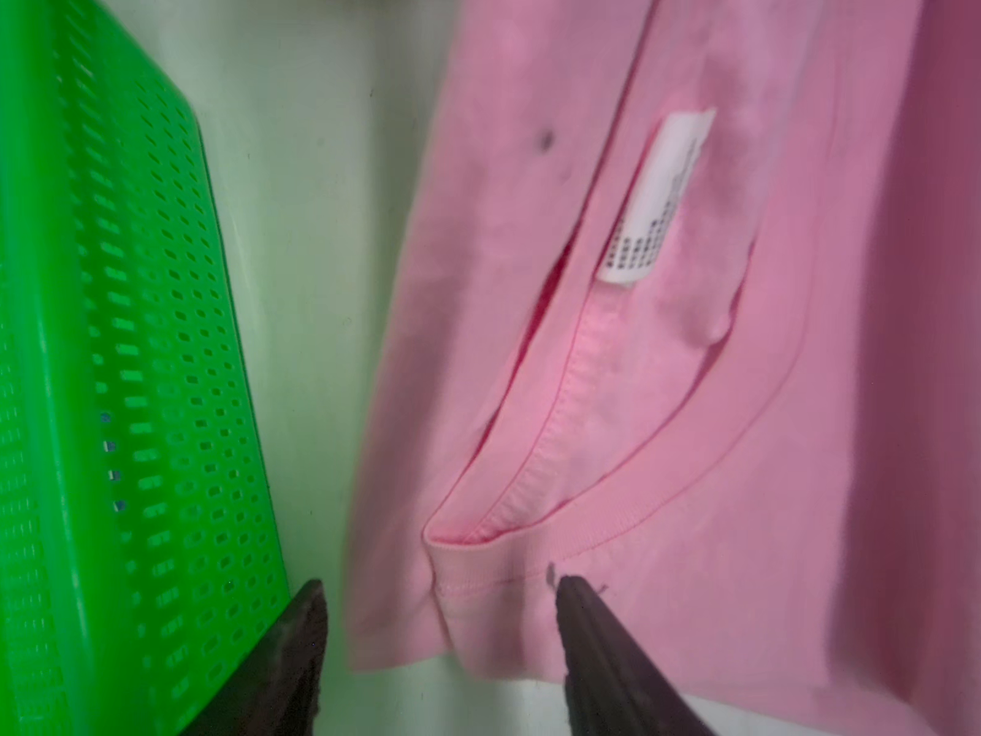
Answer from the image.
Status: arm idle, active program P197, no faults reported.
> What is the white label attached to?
The white label is on the inside of the pink garment.
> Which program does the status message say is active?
The active program is P197.
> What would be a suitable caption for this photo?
A robot gripper reaches toward a pink garment lying beside a green plastic basket.
> I'd like the distance from the camera to the green basket at (30, 319). Measure in mm. Format: JSON
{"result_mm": 87}
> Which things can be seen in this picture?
A pink garment with a white label, a green perforated basket, a pale surface and two dark gripper fingers are in view.
> Say whether the green basket at (30, 319) is left of the gripper. Format: JSON
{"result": true}
